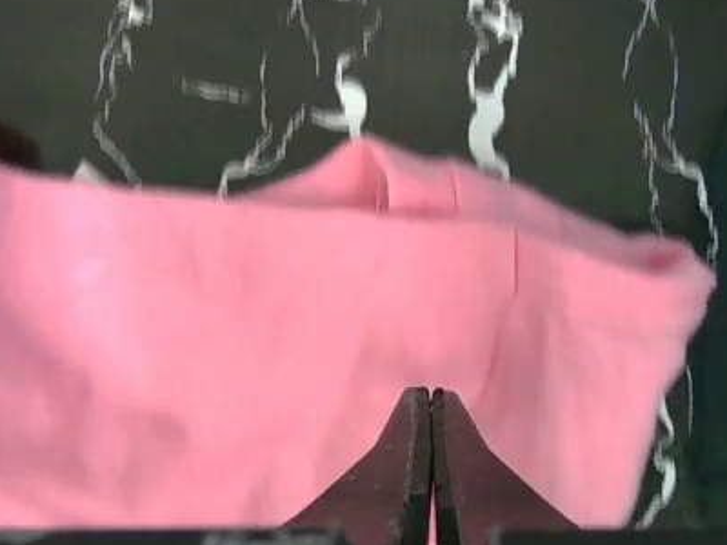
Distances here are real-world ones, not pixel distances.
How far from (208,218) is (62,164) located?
0.131 feet

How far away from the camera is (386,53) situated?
174 mm

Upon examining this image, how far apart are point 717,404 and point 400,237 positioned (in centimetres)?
9.2

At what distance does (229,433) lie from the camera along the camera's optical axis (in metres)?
0.16

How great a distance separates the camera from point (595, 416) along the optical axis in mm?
151

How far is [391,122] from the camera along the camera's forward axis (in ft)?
0.57

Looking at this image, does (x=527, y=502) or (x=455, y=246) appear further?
(x=455, y=246)

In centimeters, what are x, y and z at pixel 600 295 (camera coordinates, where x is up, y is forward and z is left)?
(-0.5, 14.8, -5.1)

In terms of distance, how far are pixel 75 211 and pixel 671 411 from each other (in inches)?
5.84

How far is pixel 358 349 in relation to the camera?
158 millimetres

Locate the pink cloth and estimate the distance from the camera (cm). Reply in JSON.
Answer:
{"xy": [215, 327], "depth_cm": 16.2}

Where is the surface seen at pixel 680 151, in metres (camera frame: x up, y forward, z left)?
(0.030, 0.172, -0.079)

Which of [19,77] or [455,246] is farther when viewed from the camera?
[19,77]

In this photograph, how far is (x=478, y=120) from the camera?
17.3cm

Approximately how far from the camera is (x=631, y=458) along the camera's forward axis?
0.498 ft

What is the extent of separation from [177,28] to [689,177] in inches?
5.08

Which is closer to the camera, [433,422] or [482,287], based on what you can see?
[433,422]

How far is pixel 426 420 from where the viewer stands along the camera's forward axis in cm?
12.3
